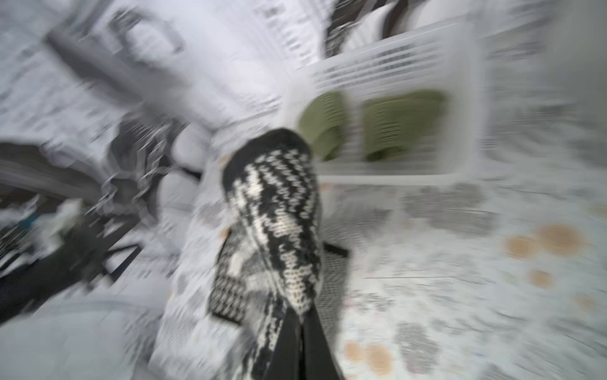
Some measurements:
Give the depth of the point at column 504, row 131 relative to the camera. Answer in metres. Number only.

0.343

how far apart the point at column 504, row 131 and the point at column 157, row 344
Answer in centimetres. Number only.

93.3

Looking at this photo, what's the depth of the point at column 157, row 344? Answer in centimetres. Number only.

60.9

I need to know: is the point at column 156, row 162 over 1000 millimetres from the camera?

No

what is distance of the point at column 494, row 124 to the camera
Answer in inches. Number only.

13.9

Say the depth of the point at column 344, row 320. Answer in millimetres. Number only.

376

